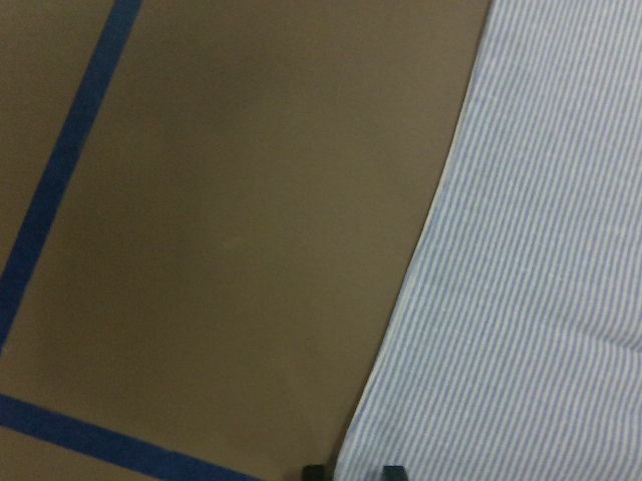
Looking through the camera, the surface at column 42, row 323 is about 157 mm away.
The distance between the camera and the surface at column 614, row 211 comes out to 165 mm.
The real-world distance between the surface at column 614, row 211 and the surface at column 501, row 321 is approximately 57 mm.
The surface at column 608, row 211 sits 165 mm from the camera.
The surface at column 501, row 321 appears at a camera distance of 160 mm.
